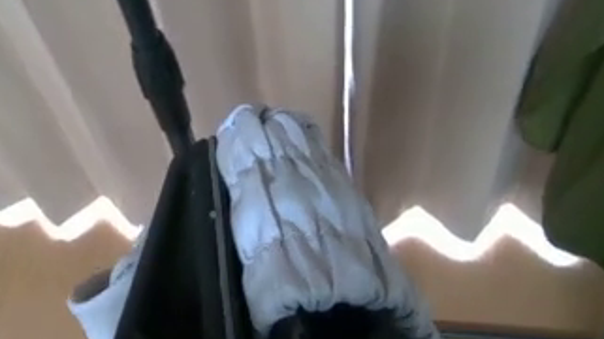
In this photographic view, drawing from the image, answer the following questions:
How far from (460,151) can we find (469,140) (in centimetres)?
3.0

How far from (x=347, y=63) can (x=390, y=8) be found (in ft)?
0.329

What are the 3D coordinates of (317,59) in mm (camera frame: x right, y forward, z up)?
(15, 776, 136)

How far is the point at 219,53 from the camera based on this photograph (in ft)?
2.552

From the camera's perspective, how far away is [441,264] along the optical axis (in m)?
1.205

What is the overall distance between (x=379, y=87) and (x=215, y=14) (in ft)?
0.772

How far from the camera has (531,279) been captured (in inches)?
46.69

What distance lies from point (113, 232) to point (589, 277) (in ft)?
3.047

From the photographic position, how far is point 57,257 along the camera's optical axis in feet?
4.240

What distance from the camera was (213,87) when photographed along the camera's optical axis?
839 millimetres

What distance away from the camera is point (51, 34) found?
2.502 ft

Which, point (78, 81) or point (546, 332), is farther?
point (546, 332)

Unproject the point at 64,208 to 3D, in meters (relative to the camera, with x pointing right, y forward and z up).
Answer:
(-0.511, 1.254, -0.082)

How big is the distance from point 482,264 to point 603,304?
0.654 feet

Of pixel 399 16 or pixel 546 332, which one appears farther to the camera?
pixel 546 332

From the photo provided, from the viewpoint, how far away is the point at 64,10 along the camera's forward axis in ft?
2.358

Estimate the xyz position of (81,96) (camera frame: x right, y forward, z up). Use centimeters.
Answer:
(-33.1, 88.3, 11.1)

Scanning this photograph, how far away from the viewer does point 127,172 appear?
1.091 m

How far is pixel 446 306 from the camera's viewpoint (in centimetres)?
116.9

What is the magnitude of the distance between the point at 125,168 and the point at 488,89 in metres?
0.612
